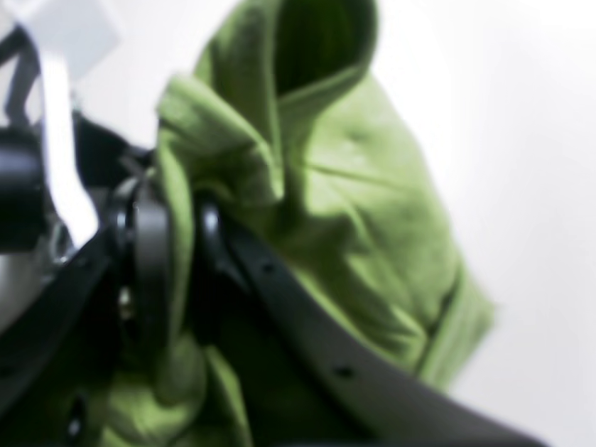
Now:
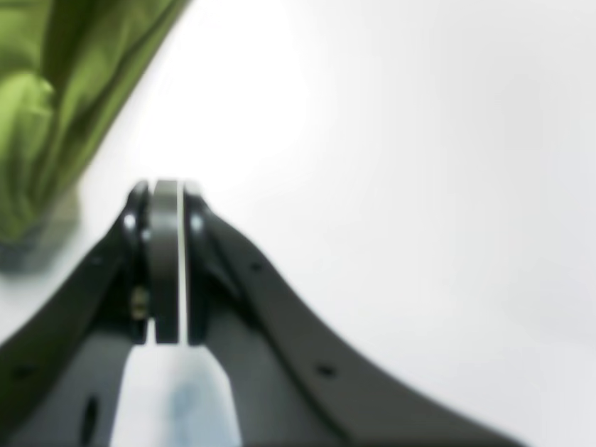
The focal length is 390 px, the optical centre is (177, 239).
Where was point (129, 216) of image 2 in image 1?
on the gripper
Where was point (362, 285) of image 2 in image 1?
out of view
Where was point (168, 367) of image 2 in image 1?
out of view
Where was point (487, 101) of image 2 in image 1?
out of view
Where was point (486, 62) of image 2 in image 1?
out of view
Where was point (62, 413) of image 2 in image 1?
on the gripper
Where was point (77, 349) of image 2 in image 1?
on the gripper
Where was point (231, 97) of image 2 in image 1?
[556, 324]
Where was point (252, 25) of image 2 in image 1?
[576, 259]
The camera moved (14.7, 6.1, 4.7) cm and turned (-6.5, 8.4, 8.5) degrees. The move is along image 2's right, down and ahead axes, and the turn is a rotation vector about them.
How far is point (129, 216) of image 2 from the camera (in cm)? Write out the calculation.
Match in image 1: it moves with the camera, so can't triangulate
Estimated depth ≈ 9.9 cm
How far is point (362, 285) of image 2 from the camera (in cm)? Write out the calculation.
Match in image 1: out of view, so can't triangulate
Estimated depth ≈ 17.4 cm
